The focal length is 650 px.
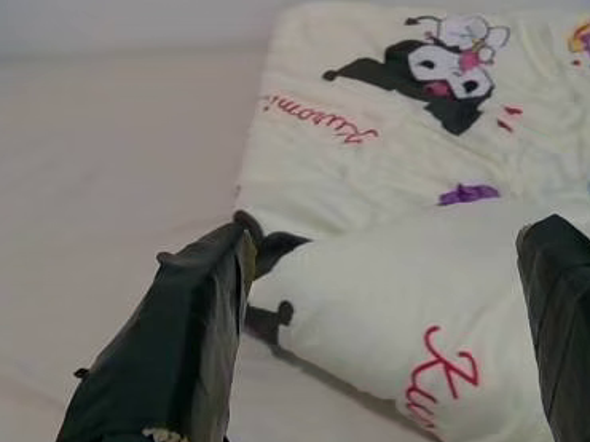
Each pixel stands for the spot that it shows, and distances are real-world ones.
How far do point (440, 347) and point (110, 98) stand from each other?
0.632 m

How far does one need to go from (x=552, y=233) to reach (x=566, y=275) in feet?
0.047

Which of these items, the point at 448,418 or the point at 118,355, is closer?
the point at 118,355

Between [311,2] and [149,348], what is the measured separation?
936 mm

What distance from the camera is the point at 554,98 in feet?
2.384

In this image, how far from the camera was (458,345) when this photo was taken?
16.91 inches

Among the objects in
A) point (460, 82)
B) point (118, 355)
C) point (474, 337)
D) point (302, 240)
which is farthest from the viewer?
point (460, 82)

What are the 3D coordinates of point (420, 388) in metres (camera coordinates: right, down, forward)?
(0.084, 0.111, 0.436)

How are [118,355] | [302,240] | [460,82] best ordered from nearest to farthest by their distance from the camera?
[118,355]
[302,240]
[460,82]

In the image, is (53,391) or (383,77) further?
(383,77)

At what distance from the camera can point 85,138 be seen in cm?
82.6

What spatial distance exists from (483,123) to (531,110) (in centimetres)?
6.1

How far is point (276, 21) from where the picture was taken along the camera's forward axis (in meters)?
0.911

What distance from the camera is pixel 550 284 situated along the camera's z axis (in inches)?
3.48

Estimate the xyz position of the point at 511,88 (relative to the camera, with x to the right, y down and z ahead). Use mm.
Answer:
(256, -157, 744)

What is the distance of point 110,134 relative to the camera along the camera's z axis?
2.707 ft

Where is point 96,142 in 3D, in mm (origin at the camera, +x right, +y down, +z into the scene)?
(-251, -100, 818)

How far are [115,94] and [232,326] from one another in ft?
2.822

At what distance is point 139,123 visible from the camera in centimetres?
83.6

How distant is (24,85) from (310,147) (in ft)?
1.631

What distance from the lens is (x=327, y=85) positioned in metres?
0.782

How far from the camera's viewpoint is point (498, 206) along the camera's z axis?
52.6cm
